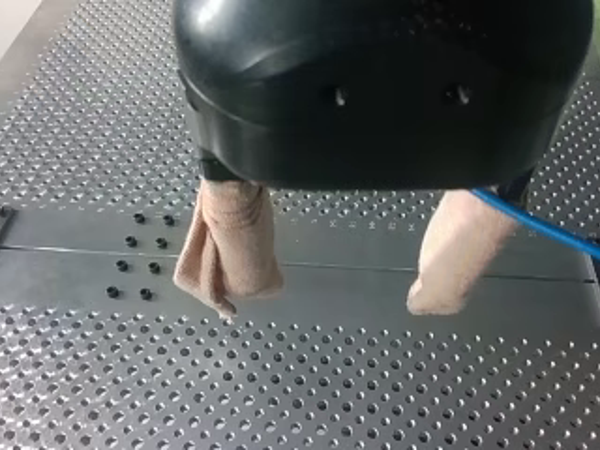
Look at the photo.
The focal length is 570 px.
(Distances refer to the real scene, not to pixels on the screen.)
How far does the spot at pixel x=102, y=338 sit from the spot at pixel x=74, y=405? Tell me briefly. roughly 6.1cm
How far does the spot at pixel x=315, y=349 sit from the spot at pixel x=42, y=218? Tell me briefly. roughly 31.3cm
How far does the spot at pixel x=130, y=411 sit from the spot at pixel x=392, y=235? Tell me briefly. roughly 27.5cm
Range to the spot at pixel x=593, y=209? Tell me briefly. Roughly 57.8cm.
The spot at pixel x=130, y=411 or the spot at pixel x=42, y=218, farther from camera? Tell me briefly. Farther: the spot at pixel x=42, y=218
